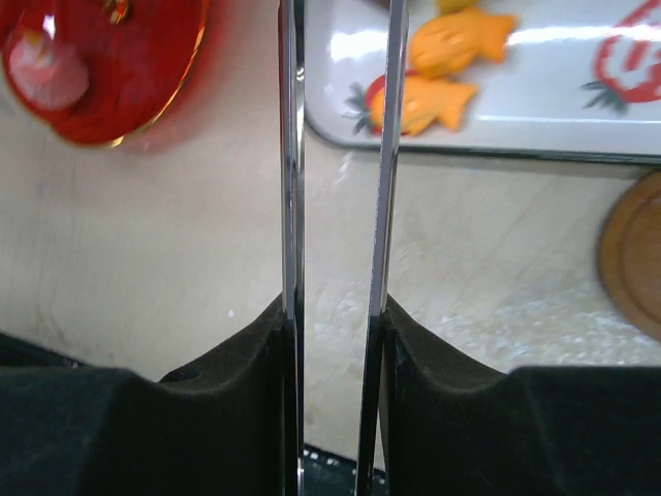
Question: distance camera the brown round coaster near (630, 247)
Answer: 0.226 m

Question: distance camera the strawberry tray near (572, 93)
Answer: 0.229 m

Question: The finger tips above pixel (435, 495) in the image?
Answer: yes

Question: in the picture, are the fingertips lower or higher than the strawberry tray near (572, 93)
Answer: lower

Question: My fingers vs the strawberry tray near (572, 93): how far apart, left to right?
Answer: right by 0.136 m

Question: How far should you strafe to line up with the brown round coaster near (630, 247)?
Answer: right by 0.166 m

